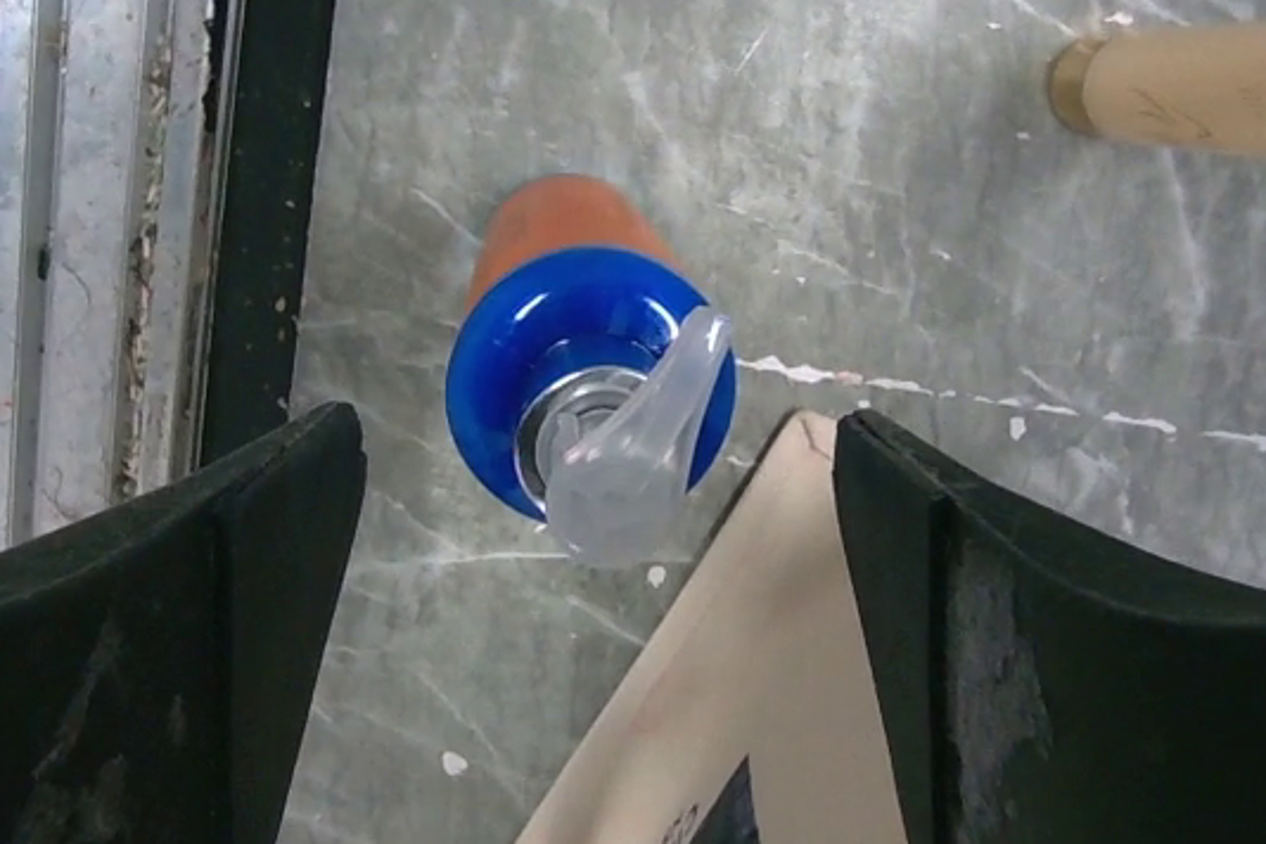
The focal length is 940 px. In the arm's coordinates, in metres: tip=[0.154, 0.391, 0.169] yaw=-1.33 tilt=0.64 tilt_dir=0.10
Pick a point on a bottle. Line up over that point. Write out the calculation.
Bottle: pixel (1241, 88)
Going straight down, the gripper lands at: (614, 413)
Gap right in the picture ≈ 0.158 m
Gap up in the picture ≈ 0.051 m
Picture right, in the arm's axes = (cos(yaw), sin(yaw)) = (cos(-1.33), sin(-1.33)) = (0.238, -0.971)
Picture up, in the arm's axes = (-sin(yaw), cos(yaw)) = (0.971, 0.238)
Move = gap right × picture right + gap up × picture up = 0.158 × (0.238, -0.971) + 0.051 × (0.971, 0.238) = (0.087, -0.141) m
Goal = tip + move = (0.154, 0.391) + (0.087, -0.141) = (0.241, 0.250) m
Length of the move = √(0.087² + (-0.141)²) = 0.166 m
Lined up already (within 0.02 m)? 0.166 ≥ 0.02, so no
